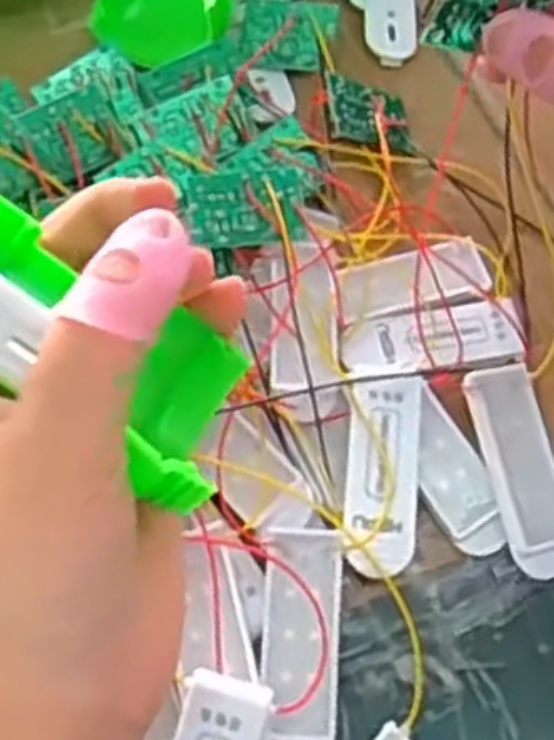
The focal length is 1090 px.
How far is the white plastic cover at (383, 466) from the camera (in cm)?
30.3
